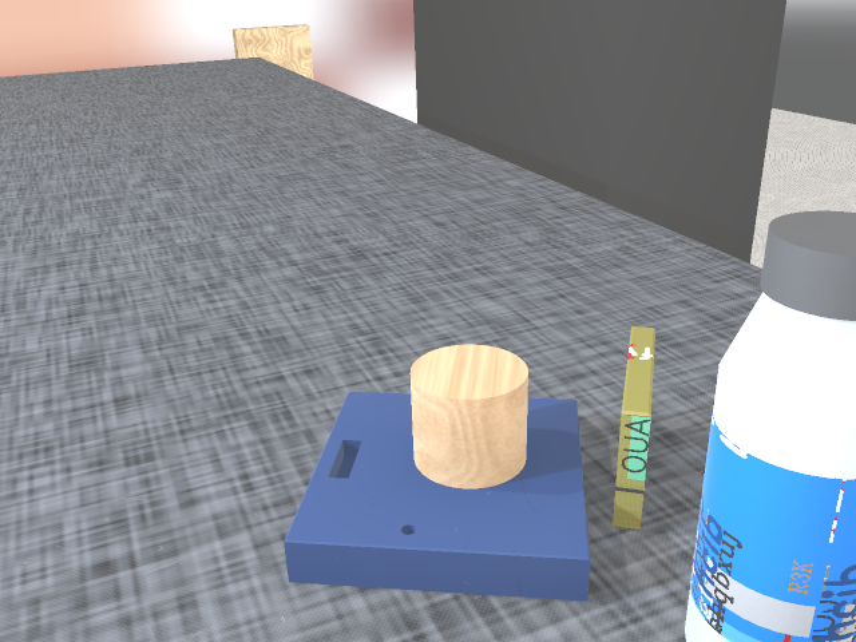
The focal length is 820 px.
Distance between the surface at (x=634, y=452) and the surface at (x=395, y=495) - 7 cm
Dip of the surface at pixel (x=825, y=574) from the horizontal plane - 90 degrees
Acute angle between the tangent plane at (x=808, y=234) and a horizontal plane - 0 degrees
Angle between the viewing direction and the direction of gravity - 66 degrees
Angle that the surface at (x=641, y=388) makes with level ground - 0 degrees
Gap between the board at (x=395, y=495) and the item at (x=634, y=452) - 1 cm
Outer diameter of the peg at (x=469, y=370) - 4 cm
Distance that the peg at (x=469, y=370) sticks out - 3 cm
